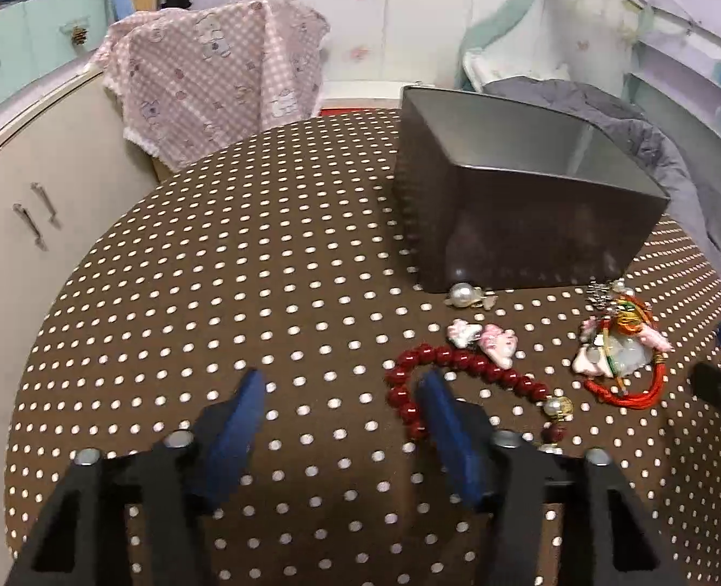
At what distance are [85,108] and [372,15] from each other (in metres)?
1.223

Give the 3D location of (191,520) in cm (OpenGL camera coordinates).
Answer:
(-3.2, -4.5, -4.7)

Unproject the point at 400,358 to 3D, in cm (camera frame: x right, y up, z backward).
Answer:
(1.6, -2.6, -13.0)

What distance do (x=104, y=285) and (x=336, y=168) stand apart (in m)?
0.169

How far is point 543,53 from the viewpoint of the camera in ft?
3.908

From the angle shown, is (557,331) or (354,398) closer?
(354,398)

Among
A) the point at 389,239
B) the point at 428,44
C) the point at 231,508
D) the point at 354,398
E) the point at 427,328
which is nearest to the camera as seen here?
the point at 231,508

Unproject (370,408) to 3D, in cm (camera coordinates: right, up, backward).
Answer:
(0.4, -4.3, -11.9)

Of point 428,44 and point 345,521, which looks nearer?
point 345,521

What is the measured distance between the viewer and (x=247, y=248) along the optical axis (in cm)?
16.8

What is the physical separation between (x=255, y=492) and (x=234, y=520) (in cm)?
1.3

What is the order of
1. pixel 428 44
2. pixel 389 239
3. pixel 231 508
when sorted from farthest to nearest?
pixel 428 44, pixel 389 239, pixel 231 508

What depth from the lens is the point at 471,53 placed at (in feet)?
3.956

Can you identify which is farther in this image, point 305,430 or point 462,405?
point 305,430

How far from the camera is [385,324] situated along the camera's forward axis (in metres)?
0.143

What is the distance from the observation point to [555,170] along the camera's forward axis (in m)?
0.204

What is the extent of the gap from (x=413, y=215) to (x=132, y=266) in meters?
0.157

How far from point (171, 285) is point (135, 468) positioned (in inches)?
4.32

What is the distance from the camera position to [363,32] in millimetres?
1163

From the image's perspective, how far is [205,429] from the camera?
74 mm

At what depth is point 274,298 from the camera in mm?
148

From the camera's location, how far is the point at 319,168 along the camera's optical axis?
22.0 cm
